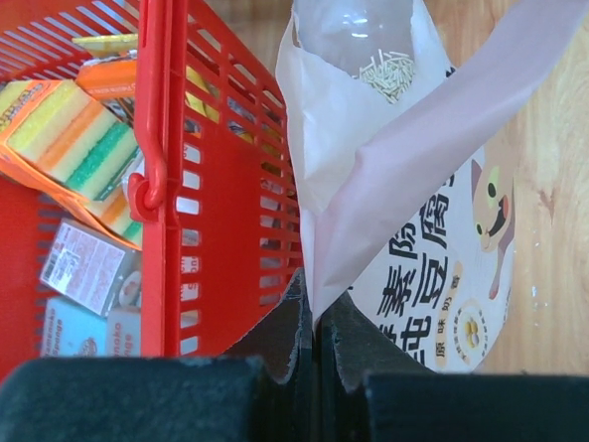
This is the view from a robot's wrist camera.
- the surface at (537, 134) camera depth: 34 centimetres.
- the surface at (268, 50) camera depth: 47 centimetres.
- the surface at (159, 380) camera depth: 3 centimetres.
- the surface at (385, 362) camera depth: 8 centimetres.
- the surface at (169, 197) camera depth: 22 centimetres.
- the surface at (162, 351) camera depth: 21 centimetres.
